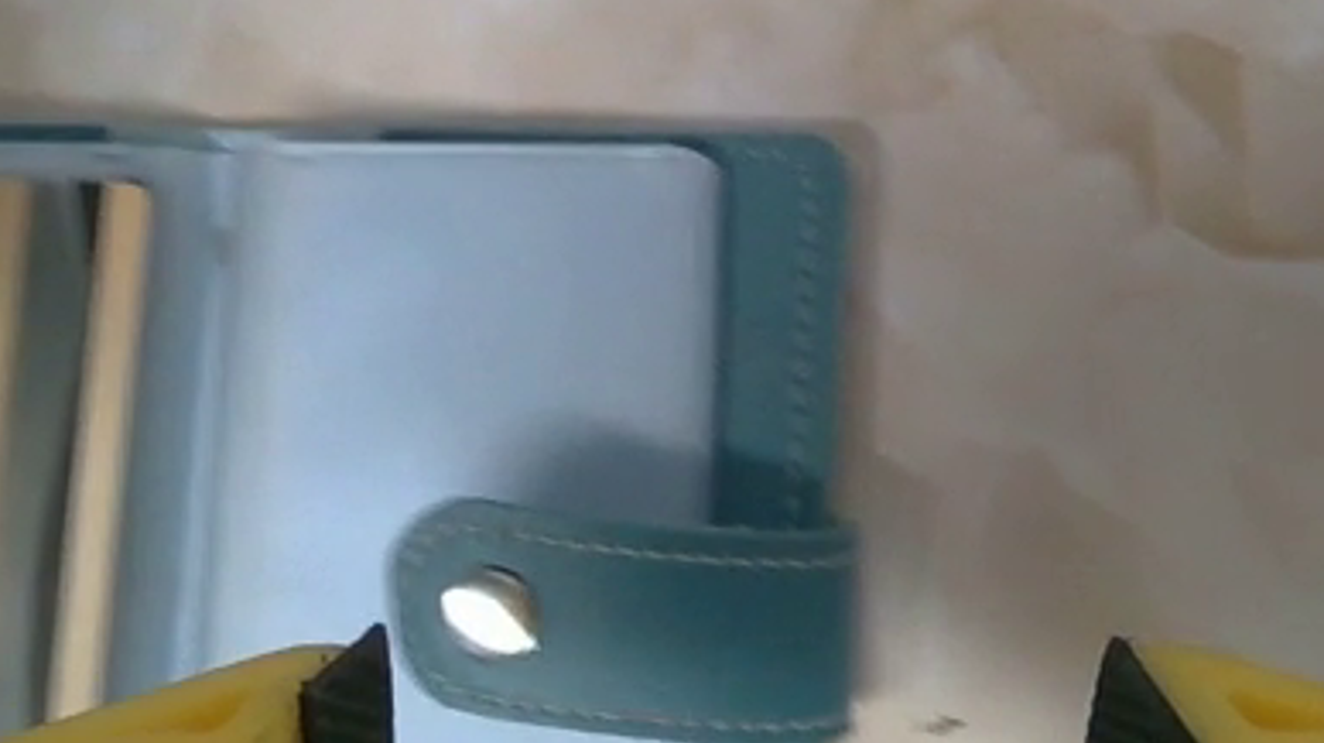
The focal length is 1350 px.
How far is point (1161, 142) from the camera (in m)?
0.144
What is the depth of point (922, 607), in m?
0.146
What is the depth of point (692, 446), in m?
0.146
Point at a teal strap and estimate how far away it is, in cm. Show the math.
Position in the image: (679, 631)
Edge pixels: (395, 608), (849, 639)
Size in the image = √((849 - 395)² + (639 - 608)²) = 455 px
Physical size ≈ 4.8 cm
Distance from the camera = focal length × physical size / size in the image = 1350 × 4.8 / 455 = 14.2 cm
